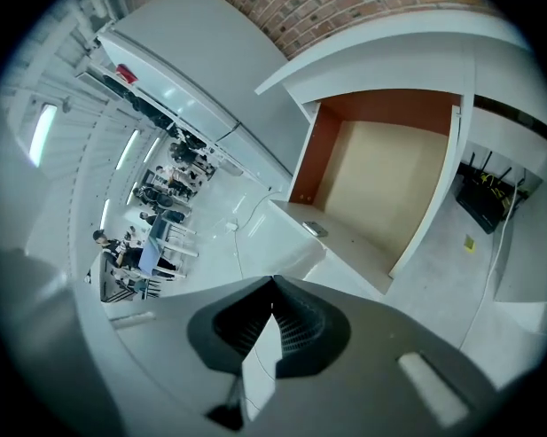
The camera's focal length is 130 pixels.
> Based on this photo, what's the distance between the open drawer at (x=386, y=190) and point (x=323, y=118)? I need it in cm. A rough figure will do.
23
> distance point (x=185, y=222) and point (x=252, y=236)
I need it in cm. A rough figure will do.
317
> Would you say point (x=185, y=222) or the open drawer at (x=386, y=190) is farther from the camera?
point (x=185, y=222)
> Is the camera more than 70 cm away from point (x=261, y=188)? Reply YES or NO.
YES
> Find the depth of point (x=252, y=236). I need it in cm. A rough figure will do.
121
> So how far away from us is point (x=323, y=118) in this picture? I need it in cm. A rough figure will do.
27
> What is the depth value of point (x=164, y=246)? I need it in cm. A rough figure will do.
154
